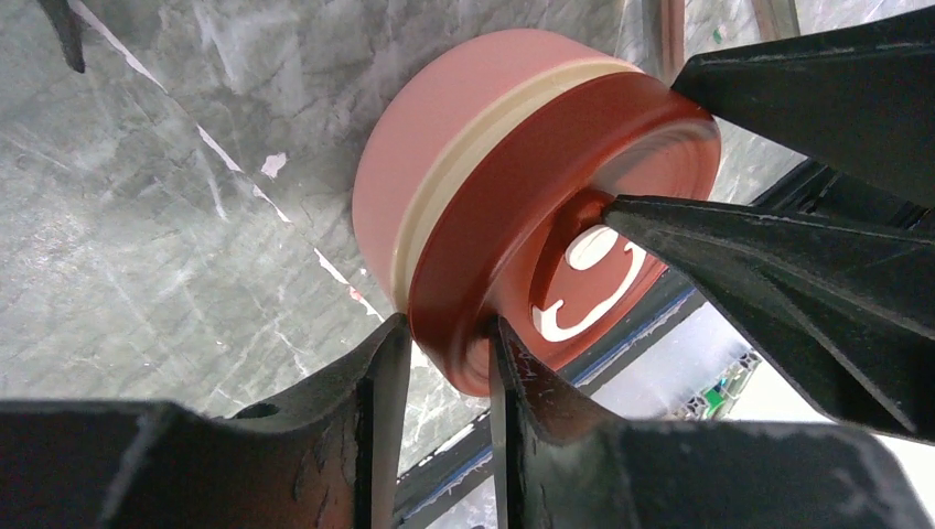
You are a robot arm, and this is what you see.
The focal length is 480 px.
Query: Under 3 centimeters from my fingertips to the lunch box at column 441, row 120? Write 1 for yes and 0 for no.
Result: 0
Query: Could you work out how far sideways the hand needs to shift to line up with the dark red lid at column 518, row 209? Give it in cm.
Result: 2 right
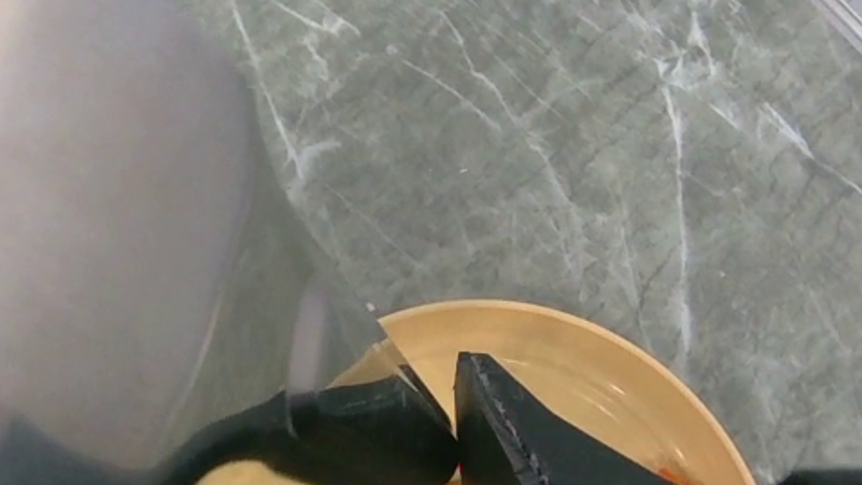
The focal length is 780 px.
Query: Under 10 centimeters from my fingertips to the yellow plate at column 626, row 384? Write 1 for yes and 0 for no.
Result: 0
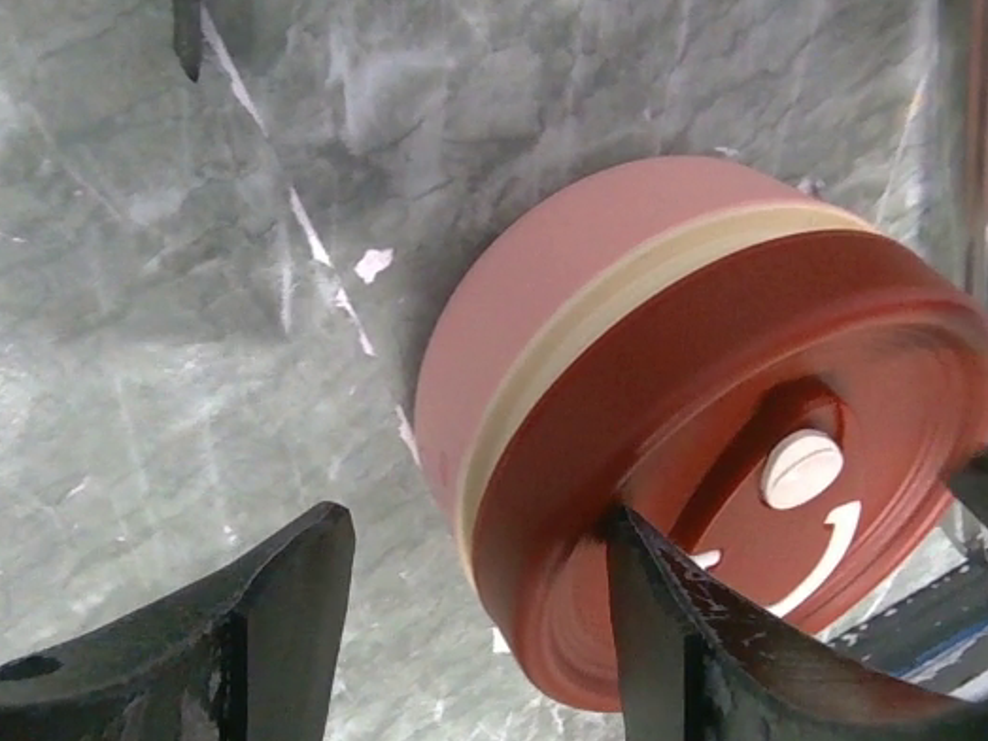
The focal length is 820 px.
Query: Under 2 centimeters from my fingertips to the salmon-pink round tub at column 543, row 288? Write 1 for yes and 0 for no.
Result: 0
